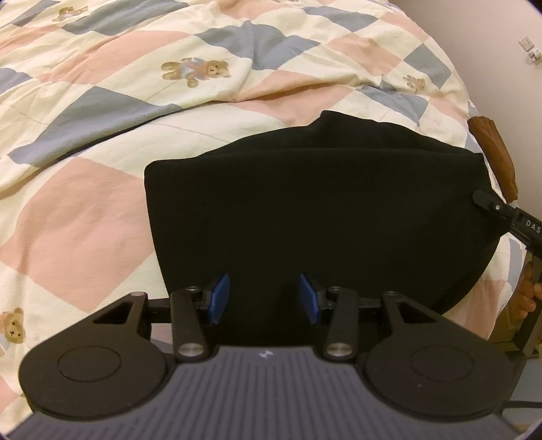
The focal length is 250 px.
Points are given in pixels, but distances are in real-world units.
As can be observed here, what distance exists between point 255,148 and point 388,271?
0.486 feet

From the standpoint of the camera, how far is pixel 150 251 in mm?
176

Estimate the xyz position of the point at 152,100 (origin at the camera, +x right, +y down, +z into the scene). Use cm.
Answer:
(-11.9, -12.4, 22.7)

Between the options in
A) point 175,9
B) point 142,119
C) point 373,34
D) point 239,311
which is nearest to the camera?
point 239,311

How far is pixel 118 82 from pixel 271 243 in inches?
9.55

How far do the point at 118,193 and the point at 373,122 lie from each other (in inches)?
10.83

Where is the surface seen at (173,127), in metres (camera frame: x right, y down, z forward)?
(-0.089, -0.087, 0.221)

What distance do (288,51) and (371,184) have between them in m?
0.263

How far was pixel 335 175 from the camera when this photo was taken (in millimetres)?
186

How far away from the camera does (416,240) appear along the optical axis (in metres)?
0.190

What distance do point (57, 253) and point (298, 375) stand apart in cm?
20.4

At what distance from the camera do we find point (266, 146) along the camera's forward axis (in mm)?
212

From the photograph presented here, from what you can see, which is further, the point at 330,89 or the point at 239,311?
the point at 330,89

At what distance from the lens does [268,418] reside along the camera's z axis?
0.126 feet

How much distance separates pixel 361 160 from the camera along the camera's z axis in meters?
0.193

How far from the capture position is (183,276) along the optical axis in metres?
0.152

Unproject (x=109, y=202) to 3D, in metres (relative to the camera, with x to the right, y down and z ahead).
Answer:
(-0.128, -0.013, 0.180)

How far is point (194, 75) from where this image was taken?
0.249 meters

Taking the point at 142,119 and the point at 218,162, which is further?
the point at 142,119

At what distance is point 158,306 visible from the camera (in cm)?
8.9

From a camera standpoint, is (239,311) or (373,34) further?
(373,34)

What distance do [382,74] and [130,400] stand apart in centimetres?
55.1

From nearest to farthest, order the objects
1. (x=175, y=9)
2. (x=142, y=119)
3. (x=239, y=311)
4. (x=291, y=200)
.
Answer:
(x=239, y=311) < (x=291, y=200) < (x=142, y=119) < (x=175, y=9)
